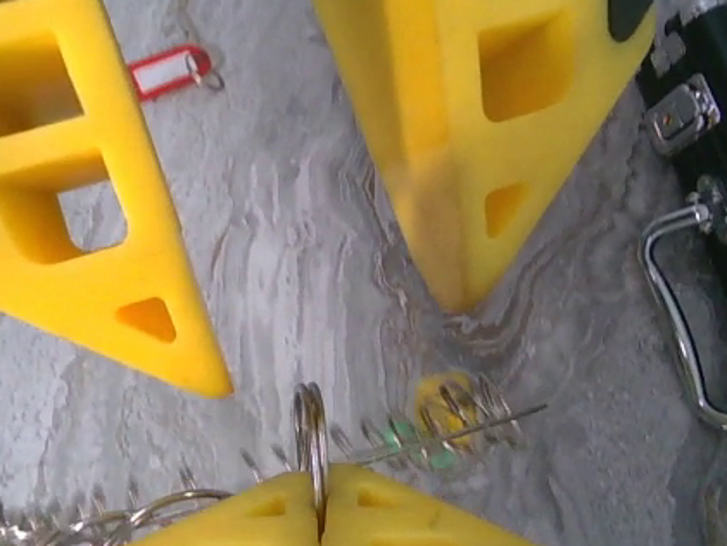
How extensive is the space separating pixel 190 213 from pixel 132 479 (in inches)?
4.64

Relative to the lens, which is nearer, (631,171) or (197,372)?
(197,372)

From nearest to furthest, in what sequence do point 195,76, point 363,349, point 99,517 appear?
point 99,517
point 363,349
point 195,76

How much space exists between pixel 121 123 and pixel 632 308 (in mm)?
318

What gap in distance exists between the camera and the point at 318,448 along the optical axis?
0.091m

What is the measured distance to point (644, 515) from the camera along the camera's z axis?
1.005 feet

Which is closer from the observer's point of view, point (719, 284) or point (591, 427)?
point (591, 427)

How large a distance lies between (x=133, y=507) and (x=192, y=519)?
20.9 cm

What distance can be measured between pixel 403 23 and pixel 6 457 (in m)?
0.254

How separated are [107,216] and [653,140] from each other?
10.95 inches

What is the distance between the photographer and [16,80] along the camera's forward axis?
6.3cm

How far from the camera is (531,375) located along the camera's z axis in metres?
0.316

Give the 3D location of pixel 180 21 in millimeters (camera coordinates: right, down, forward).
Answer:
(-95, -130, 337)

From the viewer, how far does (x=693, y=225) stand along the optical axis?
1.090ft

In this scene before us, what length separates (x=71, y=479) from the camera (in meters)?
0.260

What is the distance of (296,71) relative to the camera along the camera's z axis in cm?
34.1

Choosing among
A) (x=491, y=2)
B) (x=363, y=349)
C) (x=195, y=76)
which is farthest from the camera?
(x=195, y=76)

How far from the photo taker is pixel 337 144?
0.333m

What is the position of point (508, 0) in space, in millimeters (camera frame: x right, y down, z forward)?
(15, -28, 70)

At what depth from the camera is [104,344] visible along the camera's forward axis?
71mm

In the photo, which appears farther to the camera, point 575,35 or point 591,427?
point 591,427

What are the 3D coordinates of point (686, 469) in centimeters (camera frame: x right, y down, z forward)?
(14.5, 8.8, 31.8)

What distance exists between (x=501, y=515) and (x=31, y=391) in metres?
0.202
